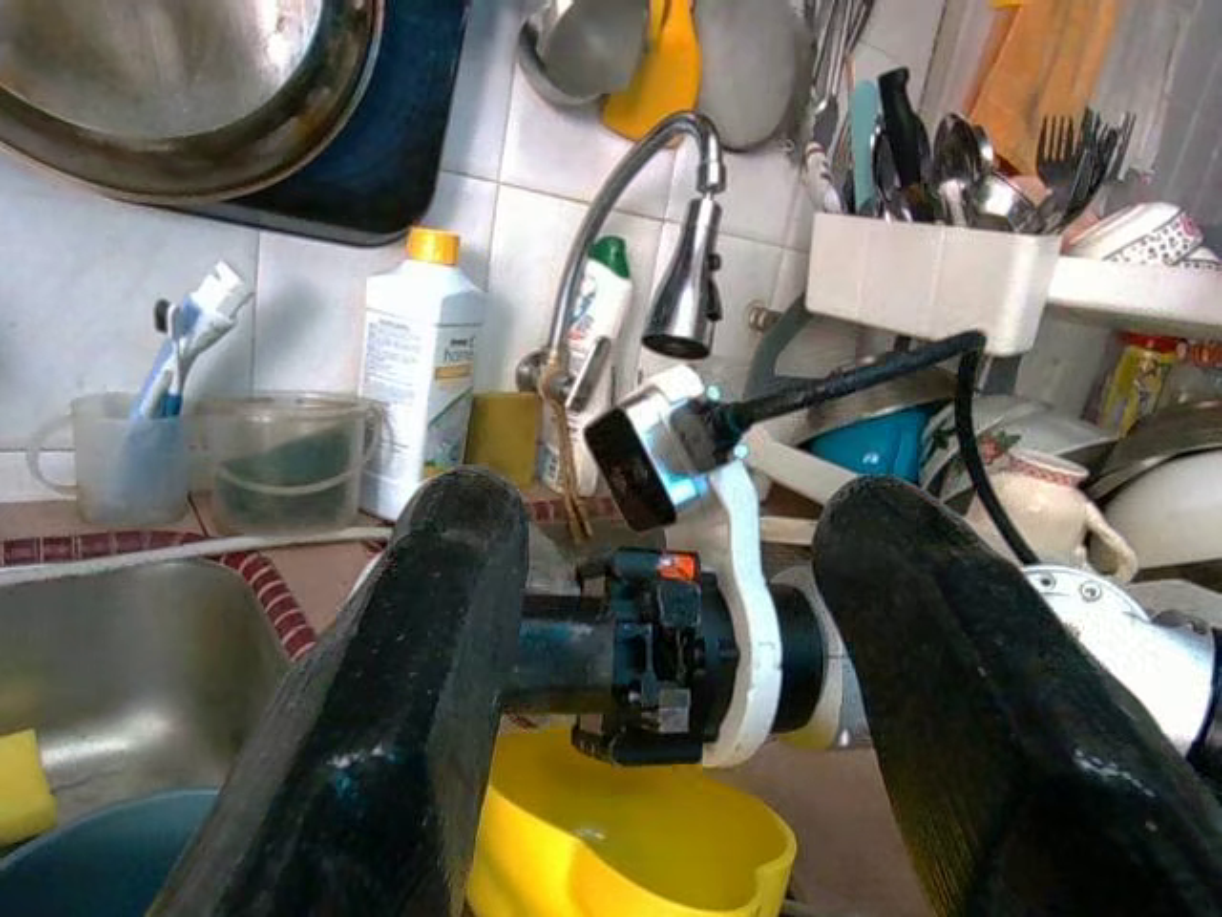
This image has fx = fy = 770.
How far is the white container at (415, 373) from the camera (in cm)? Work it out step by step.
Physical span: about 8.7 cm
Opposite edges: (361, 370), (473, 378)
Span in pixels = sqrt((473 - 361)^2 + (378 - 370)^2) = 112 px
Distance = focal length * physical span / span in pixels = 770 * 8.7 / 112 = 59.8 cm
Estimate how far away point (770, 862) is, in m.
0.230
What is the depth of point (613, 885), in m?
0.197
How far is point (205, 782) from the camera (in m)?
0.503
